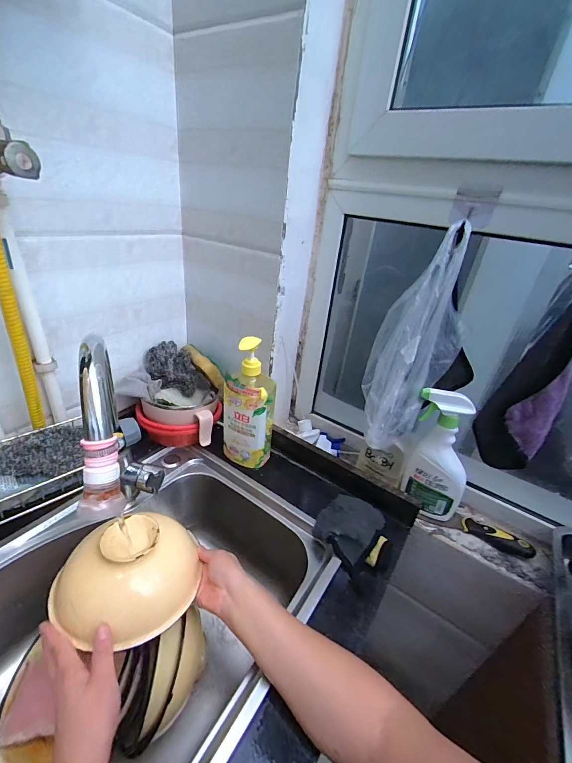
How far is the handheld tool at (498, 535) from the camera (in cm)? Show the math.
Edge pixels: (461, 524), (535, 555)
Actual size across the view ≈ 14.2 cm
Size in the image = √((535 − 461)² + (555 − 524)²) = 80 px
Focal length ≈ 330 px
Distance = focal length × actual size / size in the image = 330 × 14.2 / 80 = 58.6 cm
